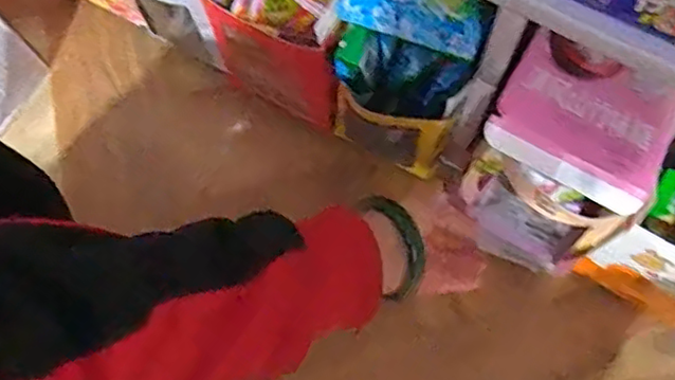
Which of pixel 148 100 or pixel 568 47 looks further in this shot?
pixel 148 100

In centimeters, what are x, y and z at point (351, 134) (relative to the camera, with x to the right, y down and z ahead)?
(1.5, -5.5, 65.4)

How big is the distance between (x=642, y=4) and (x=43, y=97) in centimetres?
58.3

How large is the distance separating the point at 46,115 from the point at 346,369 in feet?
1.315

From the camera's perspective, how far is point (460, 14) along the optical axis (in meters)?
0.438

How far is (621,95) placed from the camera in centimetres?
44.4

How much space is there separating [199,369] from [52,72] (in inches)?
19.73

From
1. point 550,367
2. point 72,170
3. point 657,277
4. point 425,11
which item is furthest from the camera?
point 72,170

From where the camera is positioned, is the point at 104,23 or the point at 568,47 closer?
the point at 568,47

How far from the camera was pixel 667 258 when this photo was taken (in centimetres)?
48.0

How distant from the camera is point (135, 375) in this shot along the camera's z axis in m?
0.276

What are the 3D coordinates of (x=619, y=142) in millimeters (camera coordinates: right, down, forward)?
(191, -32, 436)

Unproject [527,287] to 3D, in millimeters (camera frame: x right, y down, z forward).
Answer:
(179, 91, 614)

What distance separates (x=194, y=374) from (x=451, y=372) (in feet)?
1.152

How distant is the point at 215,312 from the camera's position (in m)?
0.314

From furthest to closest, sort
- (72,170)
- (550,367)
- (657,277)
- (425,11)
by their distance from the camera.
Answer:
(72,170)
(550,367)
(657,277)
(425,11)

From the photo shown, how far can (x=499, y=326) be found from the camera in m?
0.610

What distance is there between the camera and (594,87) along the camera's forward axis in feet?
1.464

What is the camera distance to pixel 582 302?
0.611 metres

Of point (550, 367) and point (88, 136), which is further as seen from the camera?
point (88, 136)

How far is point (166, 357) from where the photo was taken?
29.2 cm

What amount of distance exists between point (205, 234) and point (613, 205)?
266mm

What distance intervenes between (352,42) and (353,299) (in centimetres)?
19.6
